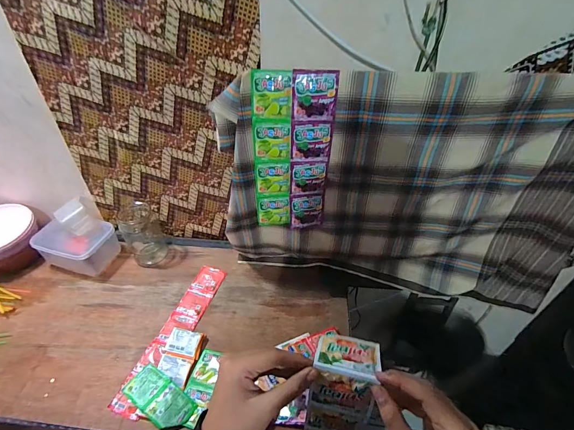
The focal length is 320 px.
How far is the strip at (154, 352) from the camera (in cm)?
75.5
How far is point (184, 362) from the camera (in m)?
0.685
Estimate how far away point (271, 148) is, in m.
0.592
